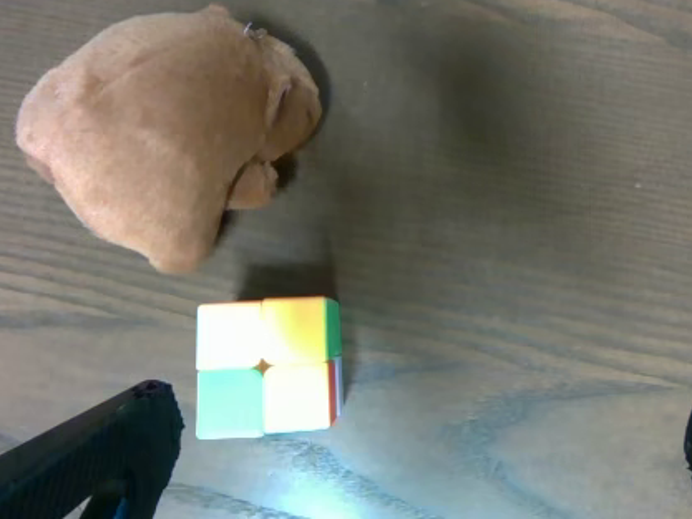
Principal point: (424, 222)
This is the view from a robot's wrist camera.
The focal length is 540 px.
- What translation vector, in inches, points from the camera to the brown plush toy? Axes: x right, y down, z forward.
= (-3.6, -1.4, 7.3)
